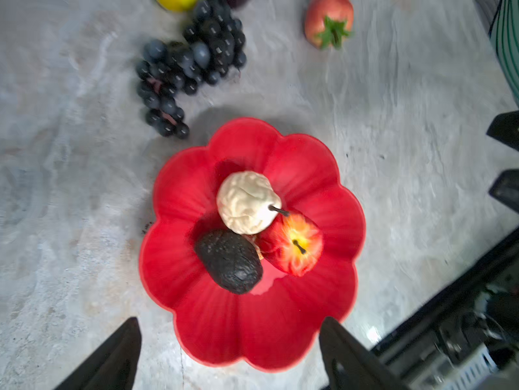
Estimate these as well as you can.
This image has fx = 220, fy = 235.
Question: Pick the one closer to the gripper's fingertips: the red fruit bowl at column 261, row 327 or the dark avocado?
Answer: dark avocado

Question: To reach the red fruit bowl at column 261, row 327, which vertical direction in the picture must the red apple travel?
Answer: down

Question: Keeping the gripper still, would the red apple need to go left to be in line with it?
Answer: yes

